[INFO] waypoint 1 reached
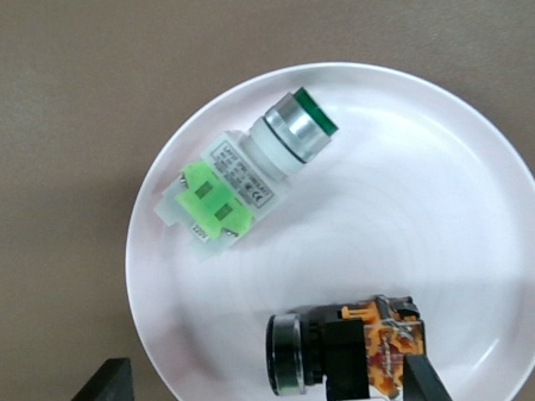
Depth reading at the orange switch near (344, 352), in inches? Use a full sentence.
The distance from the camera to the orange switch near (344, 352) is 7.5 inches.
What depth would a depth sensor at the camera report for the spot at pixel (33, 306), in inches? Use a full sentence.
The spot at pixel (33, 306) lies at roughly 9.7 inches from the camera.
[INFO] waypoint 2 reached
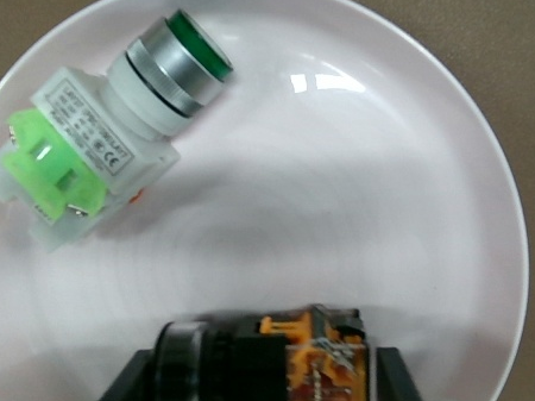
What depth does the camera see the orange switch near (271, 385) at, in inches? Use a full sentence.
The estimated depth of the orange switch near (271, 385) from the camera is 5.4 inches.
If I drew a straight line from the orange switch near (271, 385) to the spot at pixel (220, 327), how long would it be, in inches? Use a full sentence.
The orange switch near (271, 385) and the spot at pixel (220, 327) are 1.4 inches apart.
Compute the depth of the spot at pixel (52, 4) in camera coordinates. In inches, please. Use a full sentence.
The spot at pixel (52, 4) is at a depth of 6.2 inches.
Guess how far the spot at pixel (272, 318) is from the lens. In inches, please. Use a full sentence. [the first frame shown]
Seen from the camera, the spot at pixel (272, 318) lies at a depth of 8.2 inches.
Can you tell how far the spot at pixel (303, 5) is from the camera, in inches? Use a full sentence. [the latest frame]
The distance between the lens and the spot at pixel (303, 5) is 5.2 inches.
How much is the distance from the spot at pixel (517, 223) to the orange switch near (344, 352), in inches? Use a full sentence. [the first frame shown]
The 3D distance between the spot at pixel (517, 223) and the orange switch near (344, 352) comes to 3.6 inches.
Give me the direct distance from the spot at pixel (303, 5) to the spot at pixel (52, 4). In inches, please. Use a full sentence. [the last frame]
The vector from the spot at pixel (303, 5) to the spot at pixel (52, 4) has a length of 3.4 inches.
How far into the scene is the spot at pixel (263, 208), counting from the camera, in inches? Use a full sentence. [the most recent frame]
Judging by eye, the spot at pixel (263, 208) is 6.1 inches from the camera.
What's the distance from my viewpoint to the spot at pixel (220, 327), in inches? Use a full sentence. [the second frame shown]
Measured from the camera, the spot at pixel (220, 327) is 6.5 inches away.
